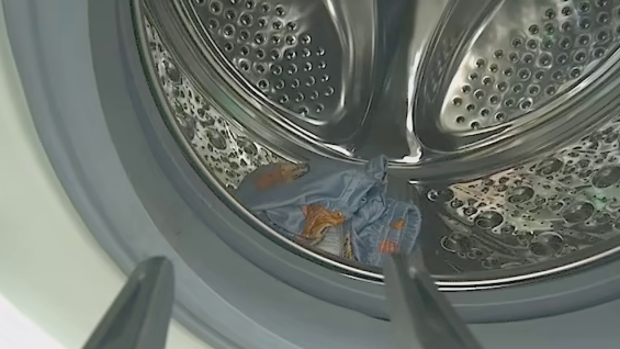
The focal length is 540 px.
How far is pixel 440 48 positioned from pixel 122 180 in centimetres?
32.4

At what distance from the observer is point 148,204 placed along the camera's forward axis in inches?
6.38

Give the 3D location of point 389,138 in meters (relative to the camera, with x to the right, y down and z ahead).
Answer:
(0.066, -0.031, 0.469)

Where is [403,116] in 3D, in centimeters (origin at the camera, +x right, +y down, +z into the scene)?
(7.6, -4.8, 45.8)

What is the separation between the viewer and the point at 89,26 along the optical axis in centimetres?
12.4

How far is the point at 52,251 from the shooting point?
0.586 feet

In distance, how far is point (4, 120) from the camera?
5.68 inches

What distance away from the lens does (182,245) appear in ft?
0.601

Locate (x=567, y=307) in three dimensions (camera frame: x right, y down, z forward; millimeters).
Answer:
(121, 63, 266)

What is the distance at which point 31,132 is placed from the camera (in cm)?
14.6

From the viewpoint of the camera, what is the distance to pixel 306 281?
25.4cm

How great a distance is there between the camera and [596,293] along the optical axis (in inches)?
10.34

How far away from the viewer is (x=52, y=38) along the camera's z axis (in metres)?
0.124
